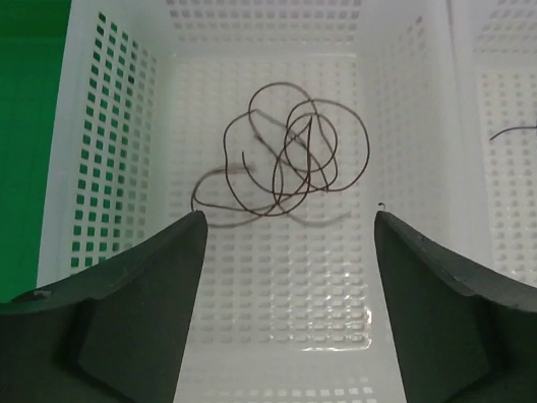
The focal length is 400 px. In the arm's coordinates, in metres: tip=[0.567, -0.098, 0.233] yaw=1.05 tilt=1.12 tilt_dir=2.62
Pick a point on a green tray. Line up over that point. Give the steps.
Green tray: at (16, 25)
Where the gripper would land: (274, 256)
Offset right in the image ≈ -0.246 m
Offset up in the image ≈ 0.216 m
Image right, in the arm's axes = (cos(yaw), sin(yaw)) = (cos(1.05), sin(1.05)) = (0.498, 0.867)
Image up, in the arm's axes = (-sin(yaw), cos(yaw)) = (-0.867, 0.498)
Move = offset right × image right + offset up × image up = -0.246 × (0.498, 0.867) + 0.216 × (-0.867, 0.498) = (-0.310, -0.106) m
New position = tip + move = (0.567, -0.098) + (-0.310, -0.106) = (0.257, -0.204) m
Distance to move = √((-0.310)² + (-0.106)²) = 0.328 m
Lined up already (within 0.02 m)? 0.328 ≥ 0.02, so no
